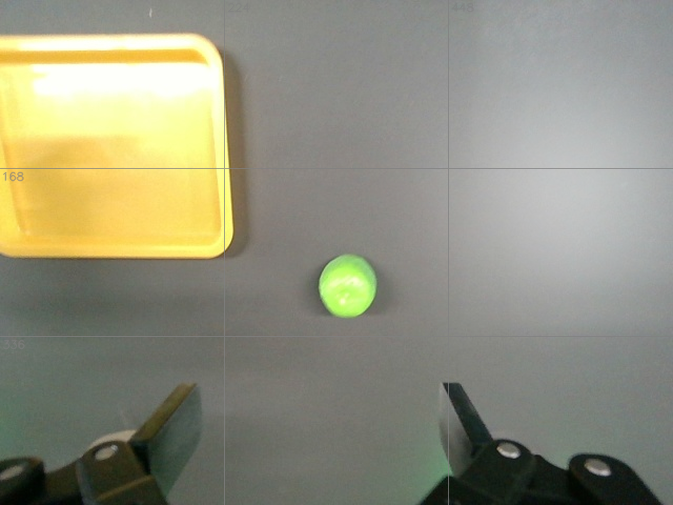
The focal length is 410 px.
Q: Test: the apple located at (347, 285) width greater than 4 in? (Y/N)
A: N
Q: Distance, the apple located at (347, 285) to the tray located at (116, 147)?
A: The Euclidean distance from the apple located at (347, 285) to the tray located at (116, 147) measures 13.8 in.
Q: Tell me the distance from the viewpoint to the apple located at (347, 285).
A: The depth at the apple located at (347, 285) is 19.5 in.
